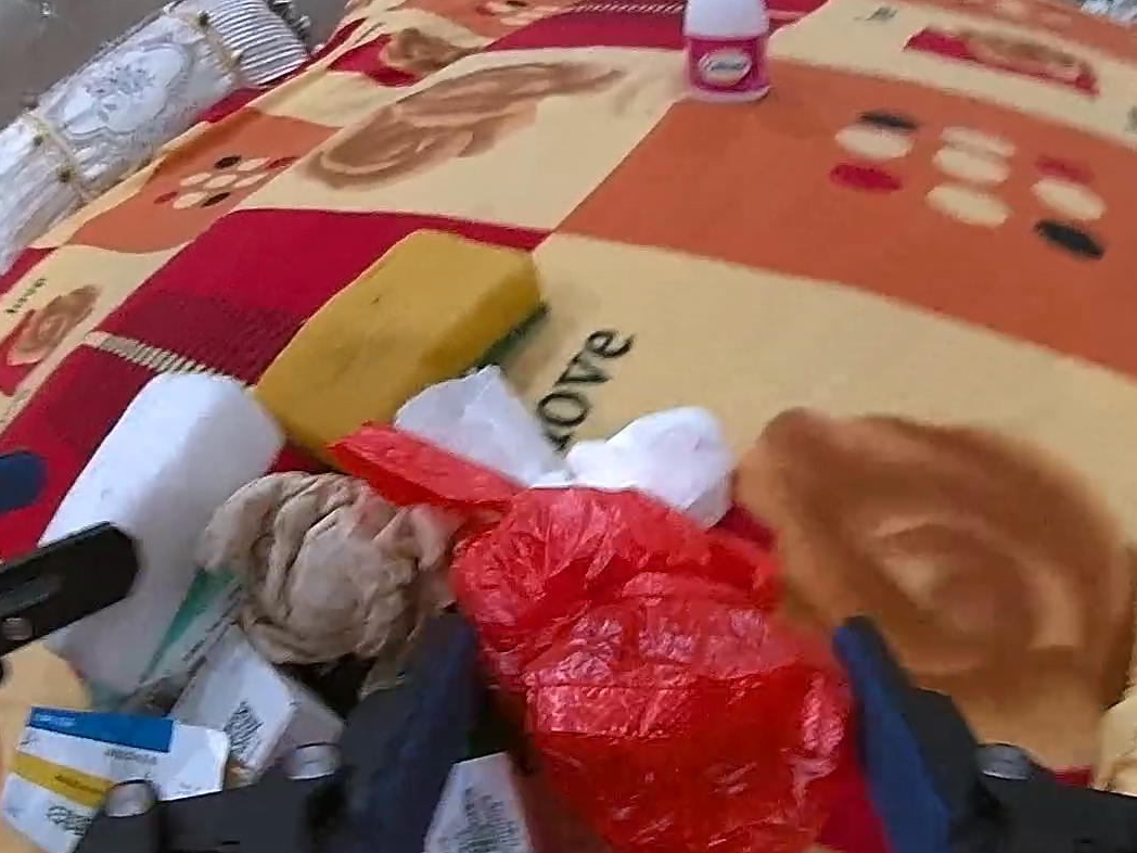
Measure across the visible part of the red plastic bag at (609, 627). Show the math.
Actual span ≈ 4.9 cm
Endpoints: (503, 699), (738, 541)
Span in pixels = √((738 - 503)² + (699 - 541)²) = 283 px
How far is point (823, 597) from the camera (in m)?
0.165
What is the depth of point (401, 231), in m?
0.297
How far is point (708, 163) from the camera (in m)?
0.304
